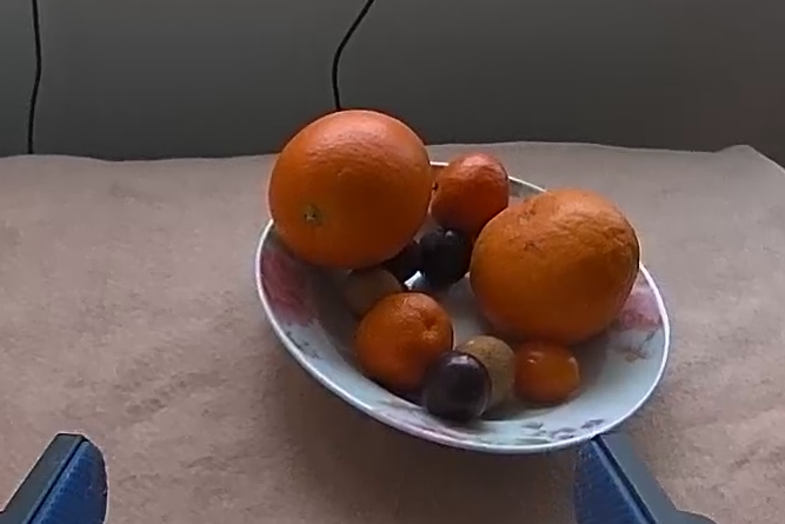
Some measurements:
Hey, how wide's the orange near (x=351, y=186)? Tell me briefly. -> 0.067 metres, roughly.
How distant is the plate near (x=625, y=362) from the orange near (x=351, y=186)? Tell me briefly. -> 0.136 metres or so.
